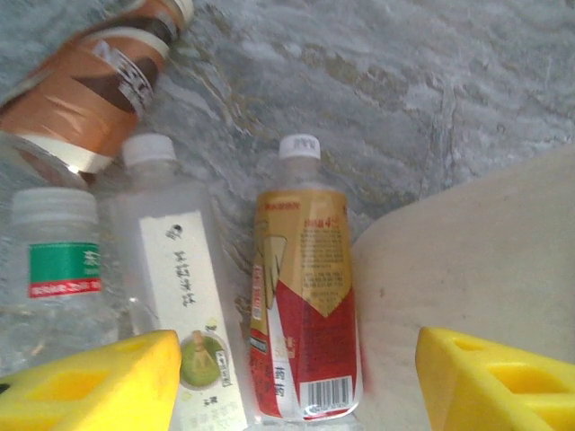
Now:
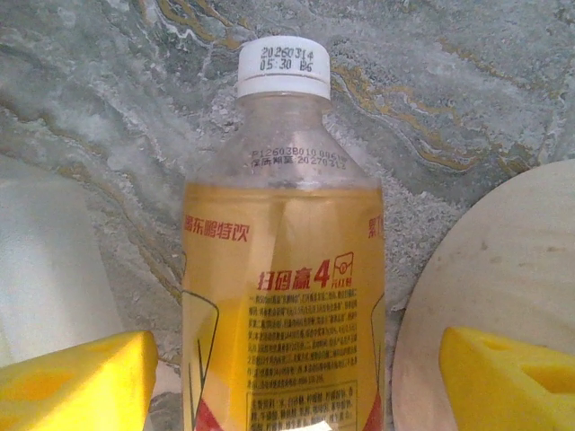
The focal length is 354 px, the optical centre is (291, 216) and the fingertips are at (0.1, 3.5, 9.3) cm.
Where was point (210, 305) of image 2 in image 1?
[282, 238]
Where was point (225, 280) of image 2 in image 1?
[289, 226]
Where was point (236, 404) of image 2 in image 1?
[297, 276]
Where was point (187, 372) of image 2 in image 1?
[268, 272]
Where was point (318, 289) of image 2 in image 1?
[326, 228]
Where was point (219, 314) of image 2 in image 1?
[287, 240]
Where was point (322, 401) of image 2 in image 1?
[330, 276]
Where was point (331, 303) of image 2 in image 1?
[331, 234]
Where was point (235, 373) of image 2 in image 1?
[295, 263]
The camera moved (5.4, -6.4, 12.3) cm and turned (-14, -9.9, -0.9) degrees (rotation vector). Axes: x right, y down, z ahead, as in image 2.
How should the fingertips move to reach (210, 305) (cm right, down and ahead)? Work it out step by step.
Match in image 1: (282, 238)
Lens distortion: small
Without the rotation = (282, 238) rotated by (14, 9.9, 0.9) degrees = (345, 151)
Parallax in y = 151 - 305 = -154 px
Pixels from centre = 151 - 216 = -65 px
Depth = (focal length * move down - pixels from centre * move ahead) / parallax = (354 * (-6.4) - (-65) * 12.3) / (-154) = (-2265.6 - (-799.5)) / (-154) = -1466.1 / (-154) = 9.5 cm
Right of the camera = (x - centre x) * depth / focal length = (210 - 291) * 9.5 / 354 = -2.2 cm
Down from the camera = (y - centre y) * depth / focal length = (305 - 216) * 9.5 / 354 = 2.4 cm
Offset = (right, down, depth) - fingertips = (-2.2, 2.4, 9.5) - (0.1, 3.5, 9.3) = (-2.3, -1.1, 0.2) cm
Between the fingers? maybe
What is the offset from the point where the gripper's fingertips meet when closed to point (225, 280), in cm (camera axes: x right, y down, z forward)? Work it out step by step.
Match in image 1: (289, 226)
Lens distortion: small
Without the rotation = (289, 226) rotated by (14, 9.9, 0.9) degrees = (352, 138)
Parallax in y = 138 - 280 = -142 px
Pixels from centre = 138 - 216 = -78 px
Depth = (focal length * move down - pixels from centre * move ahead) / parallax = (354 * (-6.4) - (-78) * 12.3) / (-142) = (-2265.6 - (-959.4)) / (-142) = -1306.2 / (-142) = 9.2 cm
Right of the camera = (x - centre x) * depth / focal length = (225 - 291) * 9.2 / 354 = -1.7 cm
Down from the camera = (y - centre y) * depth / focal length = (280 - 216) * 9.2 / 354 = 1.7 cm
Offset = (right, down, depth) - fingertips = (-1.7, 1.7, 9.2) - (0.1, 3.5, 9.3) = (-1.8, -1.8, -0.1) cm
Between the fingers? maybe
